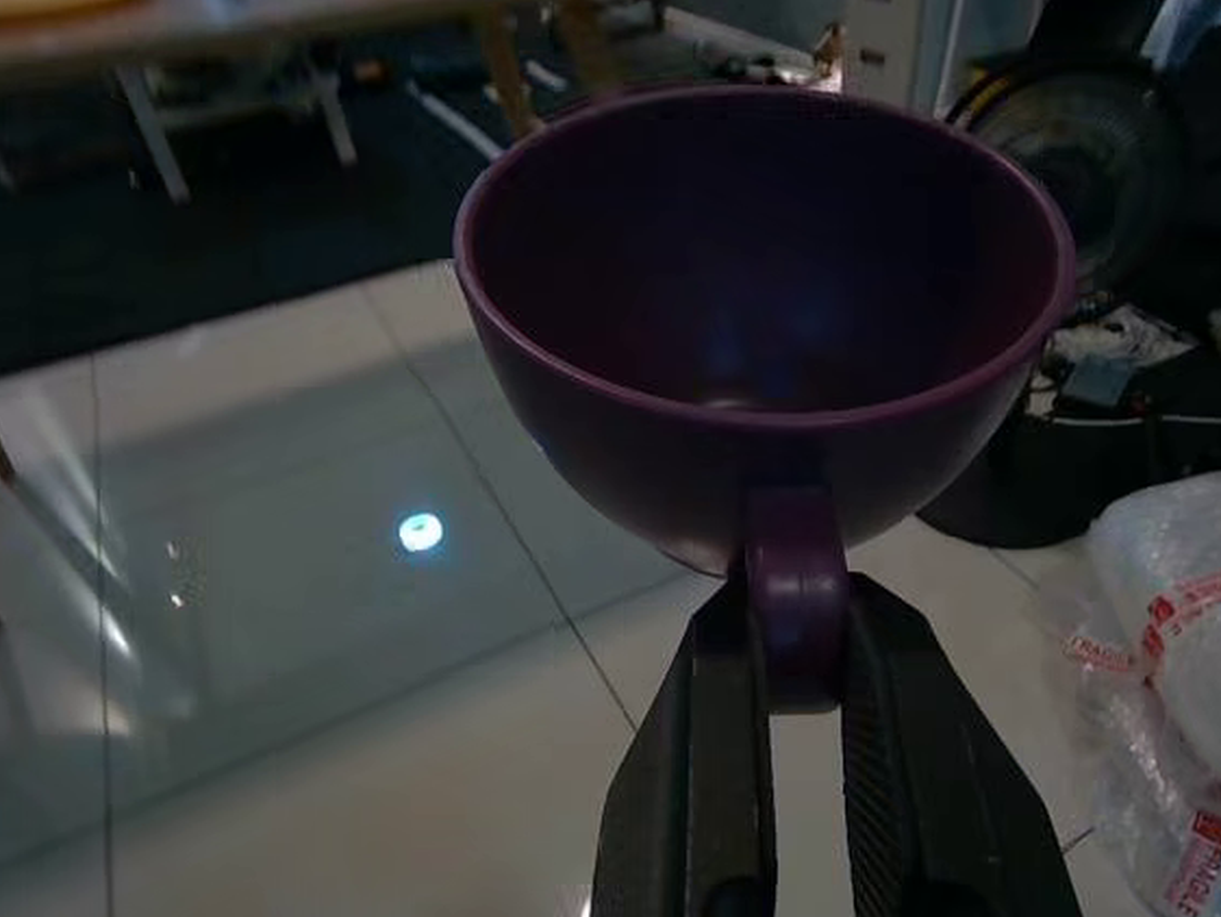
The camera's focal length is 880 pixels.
Of the two sideways gaps around the cup handle, is the gap to the left border the smaller one?
Answer:
no
Is the cup handle more or less of a hazard to an arm working on the right side of the view than to one on the left?
Answer:
more
To get the cup handle sharp after focusing on the purple cup, would the focus have to move closer in?
Answer:
yes
Sweeping upward from the bottom border of the picture, would the purple cup be reached before the cup handle?
Answer:
no
